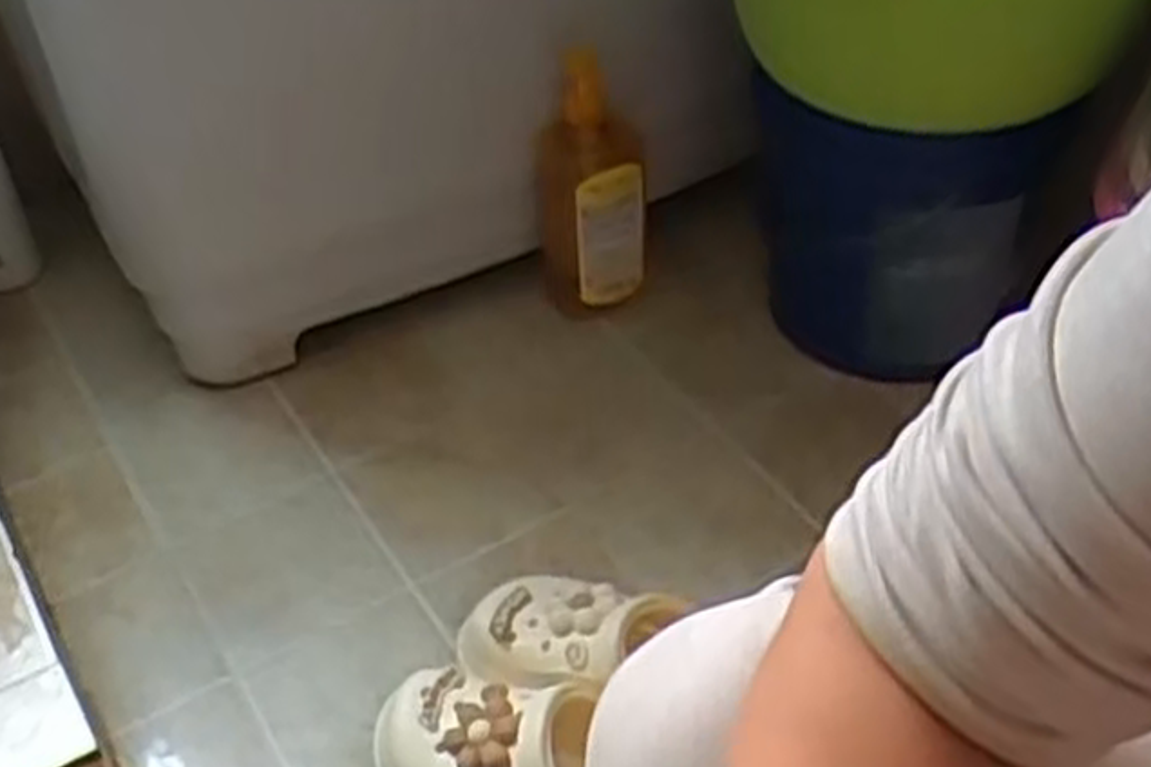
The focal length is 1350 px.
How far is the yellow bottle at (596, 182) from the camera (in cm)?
115.6
